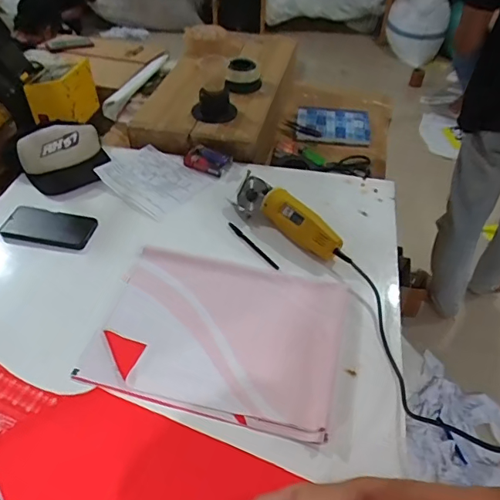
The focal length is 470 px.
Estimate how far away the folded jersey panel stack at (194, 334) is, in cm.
72.9
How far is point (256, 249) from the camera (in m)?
0.883
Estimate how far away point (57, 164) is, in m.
0.963
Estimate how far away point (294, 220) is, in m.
0.854
